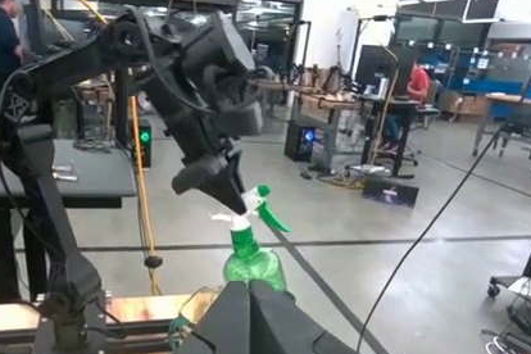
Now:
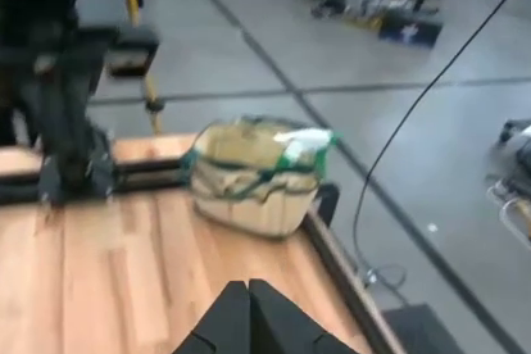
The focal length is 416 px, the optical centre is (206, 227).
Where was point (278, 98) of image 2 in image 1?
[273, 250]
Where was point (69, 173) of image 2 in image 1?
[65, 333]
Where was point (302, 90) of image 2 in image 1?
[294, 243]
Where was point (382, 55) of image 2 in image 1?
[368, 213]
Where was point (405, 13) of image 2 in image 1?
[385, 177]
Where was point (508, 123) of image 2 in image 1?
[493, 279]
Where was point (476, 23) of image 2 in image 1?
[449, 187]
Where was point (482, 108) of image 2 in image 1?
[467, 263]
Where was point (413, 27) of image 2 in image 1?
[393, 190]
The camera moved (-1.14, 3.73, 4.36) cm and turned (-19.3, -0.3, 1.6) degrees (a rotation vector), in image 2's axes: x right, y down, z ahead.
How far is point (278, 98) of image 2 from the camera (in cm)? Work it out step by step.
Same point in image 1: (273, 250)
Lens distortion: small
Corrected for the turn = (273, 250) rotated by (19.3, 0.3, -1.6) degrees = (277, 105)
Shift in y = 105 - 98 = 7 px, too small to triangulate
Depth by eye ≈ 298.9 cm
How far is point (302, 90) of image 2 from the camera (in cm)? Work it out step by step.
Same point in image 1: (294, 243)
Lens distortion: small
Corrected for the turn = (294, 243) rotated by (19.3, 0.3, -1.6) degrees = (299, 96)
Shift in y = 96 - 90 = 6 px, too small to triangulate
Depth by eye ≈ 309.3 cm
